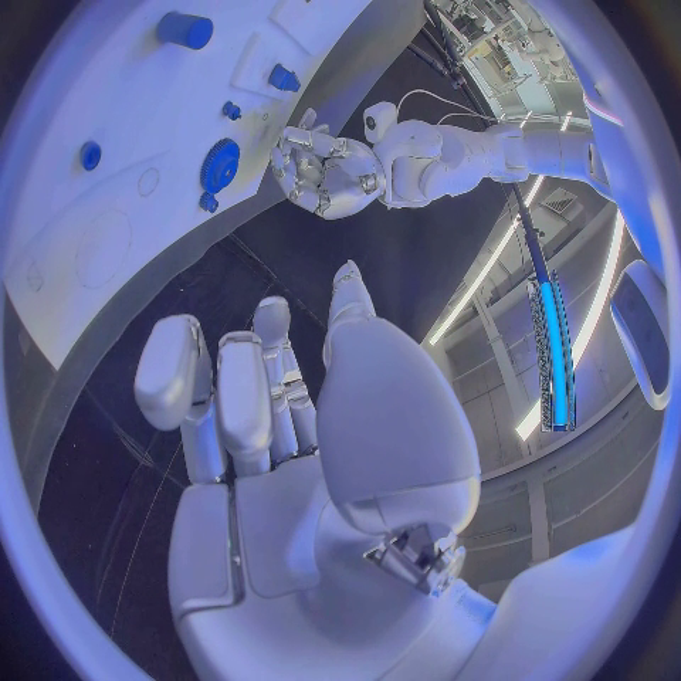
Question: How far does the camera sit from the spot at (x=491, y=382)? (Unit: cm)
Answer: ~216.9 centimetres

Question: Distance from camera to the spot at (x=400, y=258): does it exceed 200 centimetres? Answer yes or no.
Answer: no

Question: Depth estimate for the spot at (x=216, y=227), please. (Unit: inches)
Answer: ~11.3 inches

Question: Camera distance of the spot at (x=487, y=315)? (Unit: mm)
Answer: ~2168 millimetres

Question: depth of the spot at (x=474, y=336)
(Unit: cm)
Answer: ~252.5 centimetres

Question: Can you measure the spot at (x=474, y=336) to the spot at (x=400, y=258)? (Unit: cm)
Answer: ~234.1 centimetres

